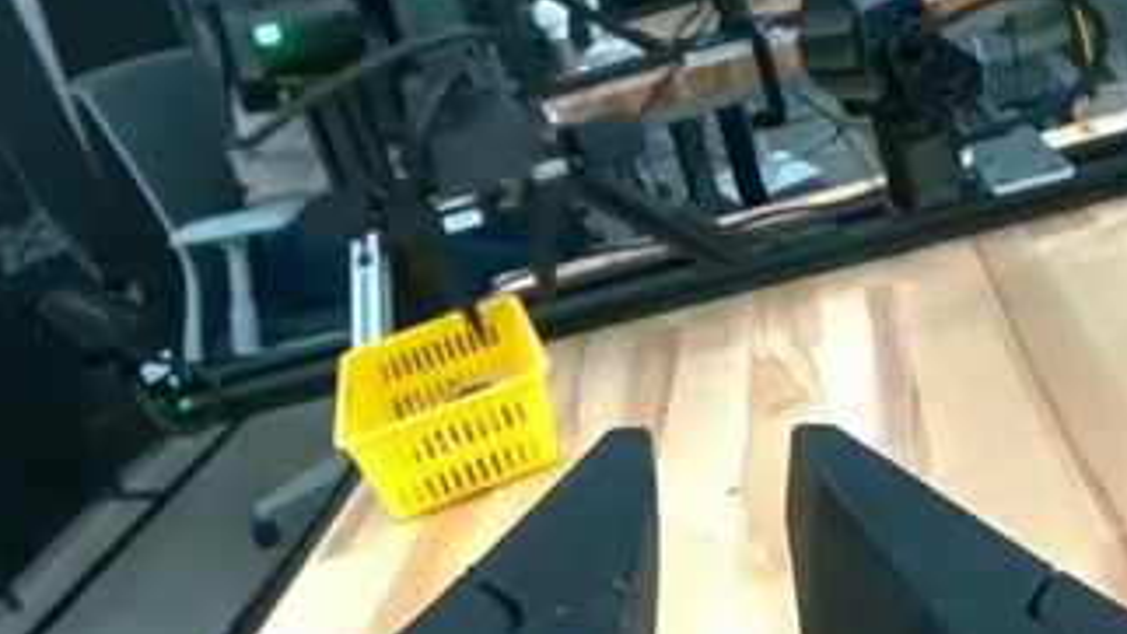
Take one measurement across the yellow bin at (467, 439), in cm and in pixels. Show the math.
True size ≈ 10.6 cm
Opposite edges: (345, 447), (545, 372)
Size in pixels = √((545 − 345)² + (447 − 372)²) = 214 px
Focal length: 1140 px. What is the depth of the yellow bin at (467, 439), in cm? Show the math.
Distance from the camera = focal length × true size / size in pixels = 1140 × 10.6 / 214 = 56.5 cm
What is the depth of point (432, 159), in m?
0.574
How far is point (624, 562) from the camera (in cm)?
7.6
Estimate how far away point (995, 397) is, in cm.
52.6
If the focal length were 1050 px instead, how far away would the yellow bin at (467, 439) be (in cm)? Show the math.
Distance from the camera = focal length × true size / size in pixels = 1050 × 10.6 / 214 = 52.0 cm
